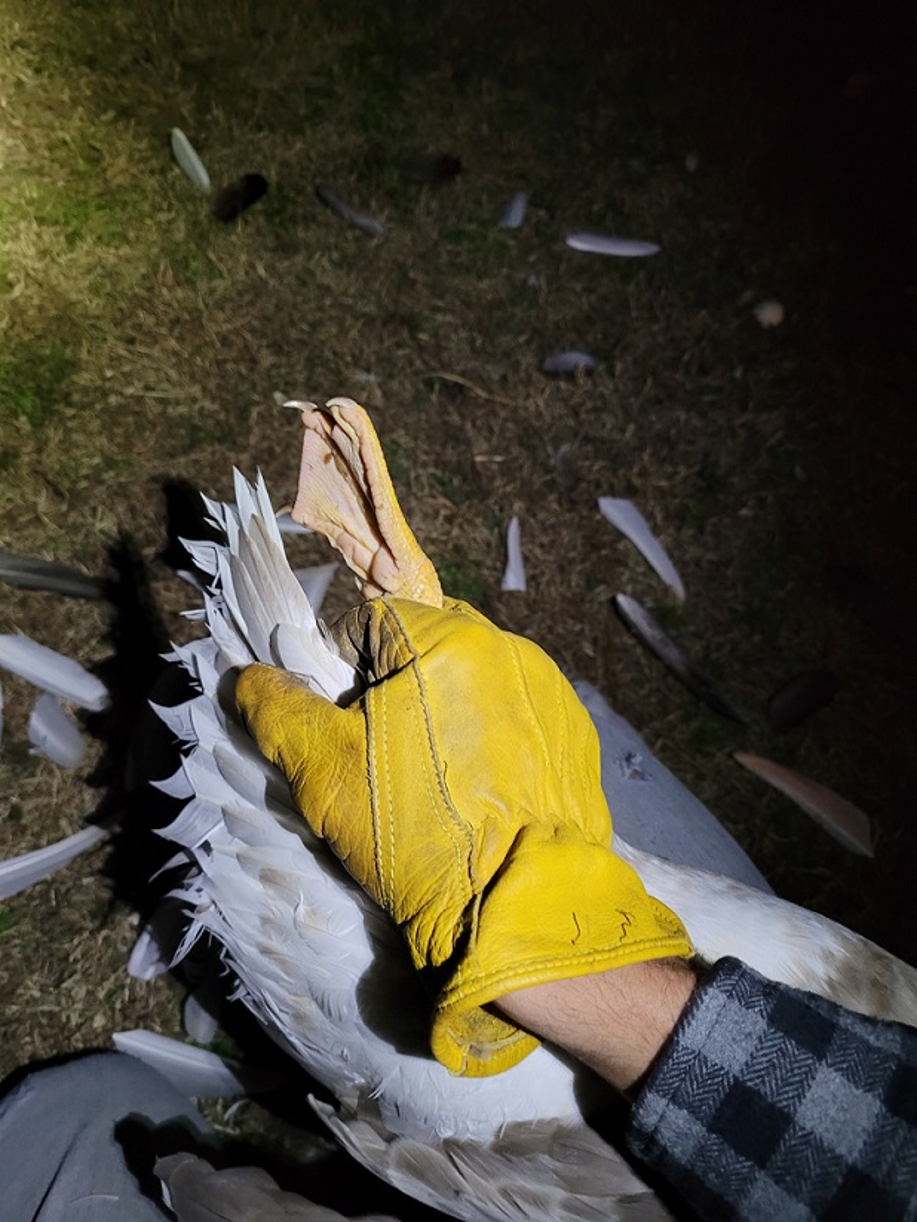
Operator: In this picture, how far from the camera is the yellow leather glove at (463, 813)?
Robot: 19.2 inches
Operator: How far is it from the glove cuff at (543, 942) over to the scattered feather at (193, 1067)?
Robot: 16.1 inches
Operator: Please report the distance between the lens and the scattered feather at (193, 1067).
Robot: 29.4 inches
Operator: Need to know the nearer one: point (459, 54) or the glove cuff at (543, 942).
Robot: the glove cuff at (543, 942)
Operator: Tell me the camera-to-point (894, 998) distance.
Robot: 21.5 inches
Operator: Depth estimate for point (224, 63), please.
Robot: 36.5 inches
